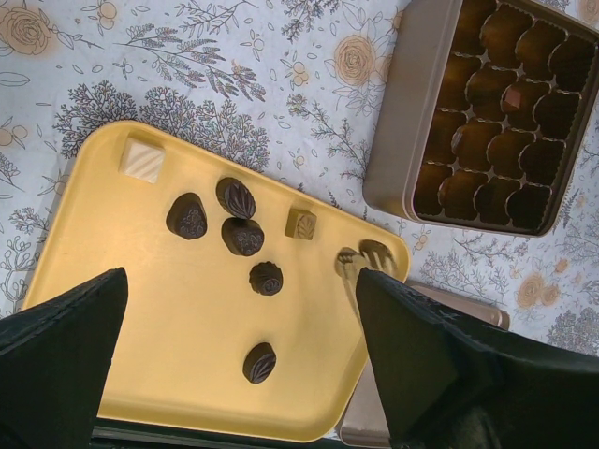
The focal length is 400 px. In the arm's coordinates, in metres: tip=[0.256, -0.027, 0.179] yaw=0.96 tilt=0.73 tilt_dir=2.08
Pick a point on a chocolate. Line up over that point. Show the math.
Chocolate: at (185, 220)
Spot straight below the gripper: (166, 207)
Gap right in the picture ≈ 0.012 m
Gap up in the picture ≈ -0.009 m
Picture right, in the arm's axes = (cos(yaw), sin(yaw)) = (cos(0.96), sin(0.96)) = (0.574, 0.819)
Picture up, in the arm's axes = (-sin(yaw), cos(yaw)) = (-0.819, 0.574)
Move = gap right × picture right + gap up × picture up = 0.012 × (0.574, 0.819) + (-0.009) × (-0.819, 0.574) = (0.014, 0.005) m
Goal = tip + move = (0.256, -0.027) + (0.014, 0.005) = (0.270, -0.022) m
Distance to move = √(0.014² + 0.005²) = 0.015 m
Lined up before the move (within 0.02 m)? 0.015 < 0.02, so yes
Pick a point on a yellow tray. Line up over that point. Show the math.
Yellow tray: at (199, 318)
Spot straight below the gripper: (166, 207)
Gap right in the picture ≈ 0.024 m
Gap up in the picture ≈ -0.095 m
Picture right, in the arm's axes = (cos(yaw), sin(yaw)) = (cos(0.96), sin(0.96)) = (0.574, 0.819)
Picture up, in the arm's axes = (-sin(yaw), cos(yaw)) = (-0.819, 0.574)
Move = gap right × picture right + gap up × picture up = 0.024 × (0.574, 0.819) + (-0.095) × (-0.819, 0.574) = (0.092, -0.035) m
Goal = tip + move = (0.256, -0.027) + (0.092, -0.035) = (0.348, -0.062) m
Distance to move = √(0.092² + (-0.035)²) = 0.098 m
Lined up before the move (within 0.02 m)? 0.098 ≥ 0.02, so no
